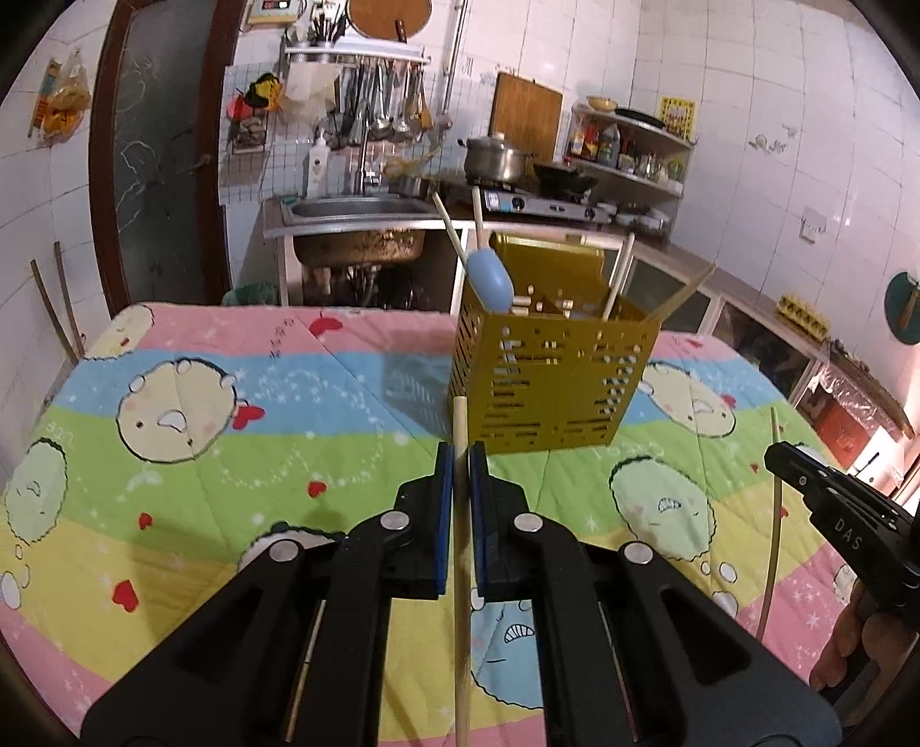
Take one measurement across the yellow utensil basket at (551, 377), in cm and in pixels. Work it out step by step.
Physical size ≈ 18.0 cm
Edges: (540, 450), (570, 244)
Apparent size = √((570 − 540)² + (450 − 244)²) = 208 px
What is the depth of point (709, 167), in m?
1.416
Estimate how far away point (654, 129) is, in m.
1.398
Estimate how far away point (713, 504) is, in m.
0.258
